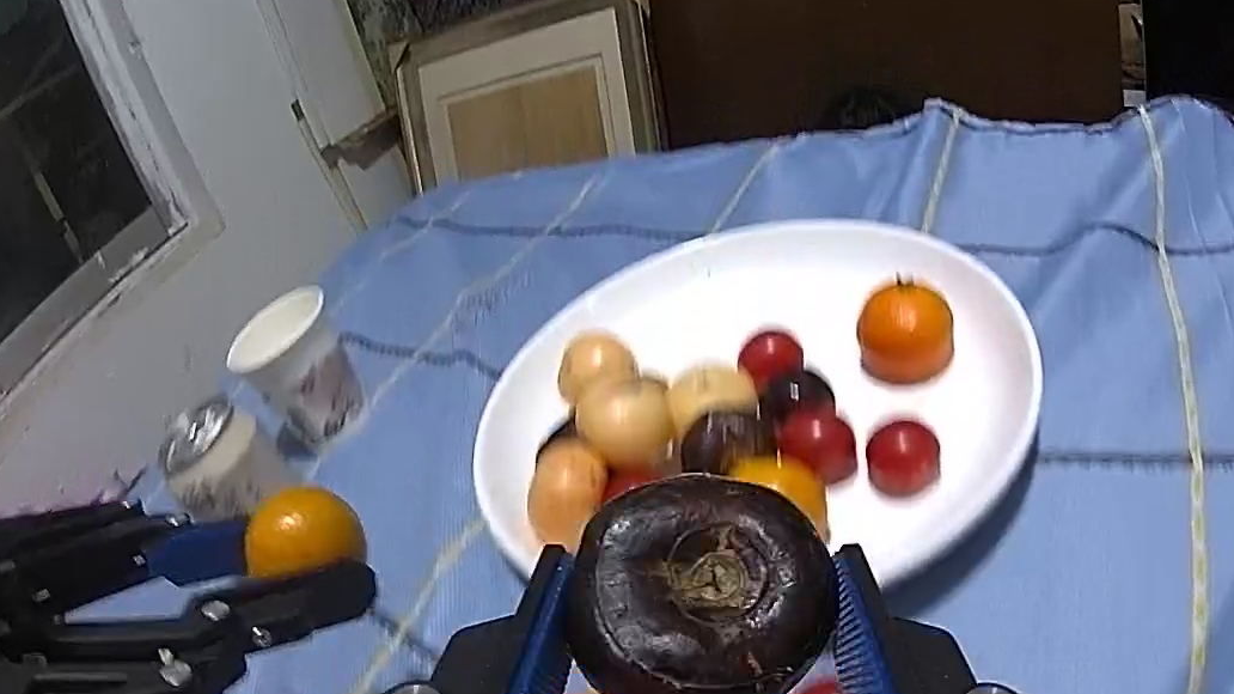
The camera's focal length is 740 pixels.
Between the red tomato near (903, 451) and the yellow-orange tomato near (903, 327), which one is actually bigger? yellow-orange tomato
Toward which side of the image, left or right, must the red tomato near (903, 451) move to be horizontally centred? left
The red tomato near (903, 451) stays where it is. Does the white plate near (697, 300) need to move up or down in the image to get there? down
The red tomato near (903, 451) stays where it is. Does the paper cup near (292, 354) need to be moved left or right to reach it? right
If the red tomato near (903, 451) stays put, does the white plate near (697, 300) need a nudge closer to the camera or farther from the camera to meet it? closer
Is the white plate near (697, 300) on the right-hand or left-hand side of the paper cup near (292, 354) in this picture? right
